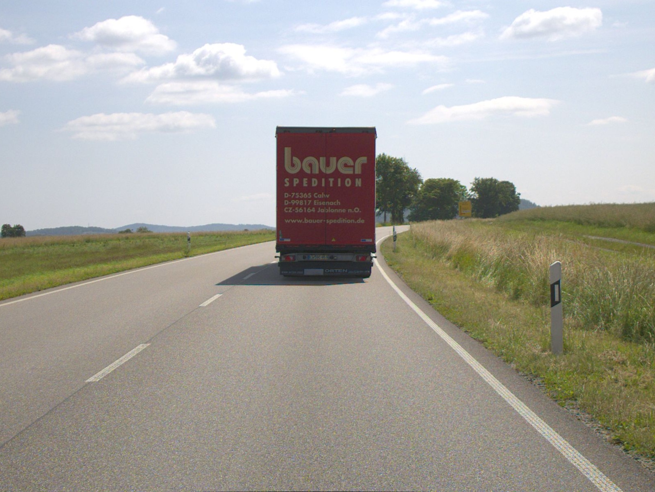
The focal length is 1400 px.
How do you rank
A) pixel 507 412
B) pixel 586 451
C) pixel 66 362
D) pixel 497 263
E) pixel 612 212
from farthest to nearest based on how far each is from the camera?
1. pixel 612 212
2. pixel 497 263
3. pixel 66 362
4. pixel 507 412
5. pixel 586 451

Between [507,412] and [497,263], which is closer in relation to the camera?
[507,412]

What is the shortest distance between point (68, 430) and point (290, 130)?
82.4 feet

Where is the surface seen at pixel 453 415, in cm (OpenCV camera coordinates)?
(101, 135, 1127)

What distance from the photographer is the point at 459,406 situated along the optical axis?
11.8 meters

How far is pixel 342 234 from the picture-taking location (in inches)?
1380

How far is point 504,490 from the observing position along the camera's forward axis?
8.06 meters

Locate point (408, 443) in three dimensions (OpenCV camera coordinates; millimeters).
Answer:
(557, 1350, 9657)

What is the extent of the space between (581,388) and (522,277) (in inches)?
741

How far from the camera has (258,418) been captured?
35.7 feet

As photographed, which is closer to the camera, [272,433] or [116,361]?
[272,433]

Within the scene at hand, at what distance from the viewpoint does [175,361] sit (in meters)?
15.2

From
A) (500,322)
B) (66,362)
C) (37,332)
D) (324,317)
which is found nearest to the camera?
(66,362)

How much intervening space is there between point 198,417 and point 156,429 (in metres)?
0.66

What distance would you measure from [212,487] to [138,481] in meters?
0.49

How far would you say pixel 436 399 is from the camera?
12143 mm

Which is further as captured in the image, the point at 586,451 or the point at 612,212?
the point at 612,212

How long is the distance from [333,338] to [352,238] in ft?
55.0

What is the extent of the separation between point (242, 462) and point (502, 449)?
1.81 m

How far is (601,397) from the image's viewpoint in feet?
39.5

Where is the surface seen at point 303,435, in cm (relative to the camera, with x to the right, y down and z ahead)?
(-17, 135, 1008)

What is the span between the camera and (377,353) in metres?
16.3

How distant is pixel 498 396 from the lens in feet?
40.8
